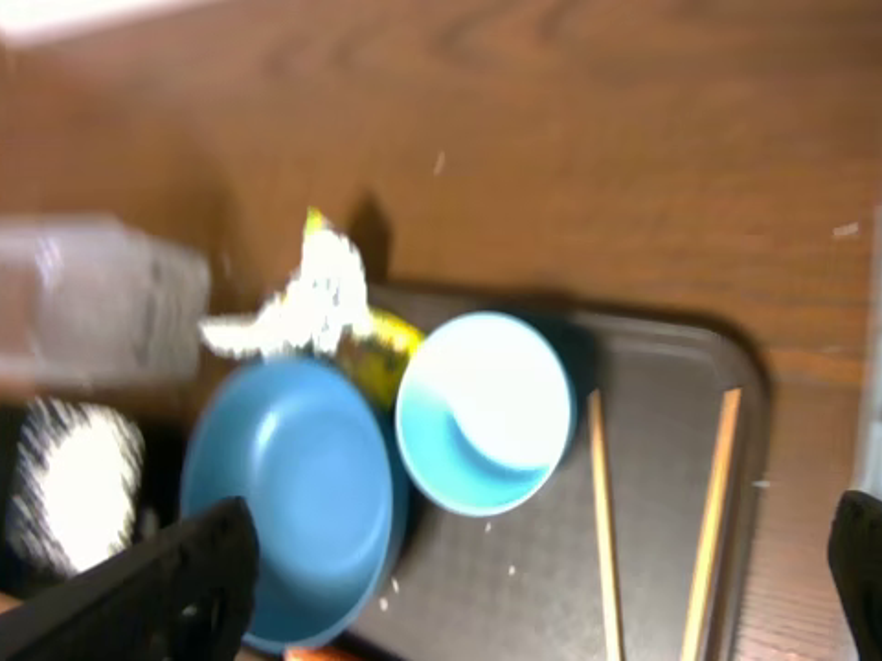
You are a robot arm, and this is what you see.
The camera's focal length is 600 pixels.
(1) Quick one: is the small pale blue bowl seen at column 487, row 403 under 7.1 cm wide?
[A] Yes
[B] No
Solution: B
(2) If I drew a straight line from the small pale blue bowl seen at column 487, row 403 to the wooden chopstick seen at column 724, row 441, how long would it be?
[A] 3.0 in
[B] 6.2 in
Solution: B
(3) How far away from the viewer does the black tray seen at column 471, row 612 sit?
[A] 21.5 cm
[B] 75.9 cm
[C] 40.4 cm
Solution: C
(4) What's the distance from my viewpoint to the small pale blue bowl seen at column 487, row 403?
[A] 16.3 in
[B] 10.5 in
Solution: A
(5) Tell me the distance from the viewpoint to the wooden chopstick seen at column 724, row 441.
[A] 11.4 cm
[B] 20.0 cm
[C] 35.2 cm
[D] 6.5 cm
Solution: C
